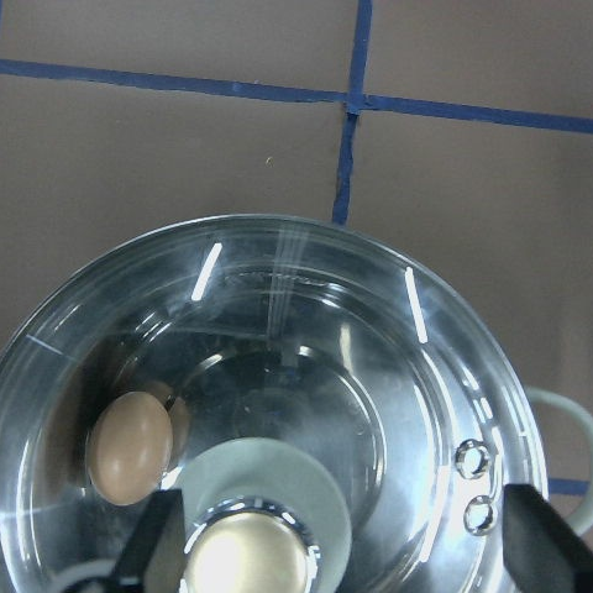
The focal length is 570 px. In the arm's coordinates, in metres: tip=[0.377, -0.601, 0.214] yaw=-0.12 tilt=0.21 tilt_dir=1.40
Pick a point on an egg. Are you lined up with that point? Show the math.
Egg: pixel (130, 444)
Where the gripper would land: (328, 470)
Offset right in the picture ~ -0.097 m
Offset up in the picture ~ -0.003 m
Picture right, in the arm's axes = (cos(yaw), sin(yaw)) = (cos(-0.12), sin(-0.12)) = (0.993, -0.120)
Picture up, in the arm's axes = (-sin(yaw), cos(yaw)) = (0.120, 0.993)
Move = offset right * picture right + offset up * picture up = -0.097 * (0.993, -0.120) + (-0.003) * (0.120, 0.993) = (-0.097, 0.009) m
New position = tip + move = (0.377, -0.601) + (-0.097, 0.009) = (0.280, -0.592) m
Distance to move = sqrt((-0.097)**2 + 0.009**2) = 0.097 m
Lined up (within 0.02 m)? 0.097 >= 0.02, so no
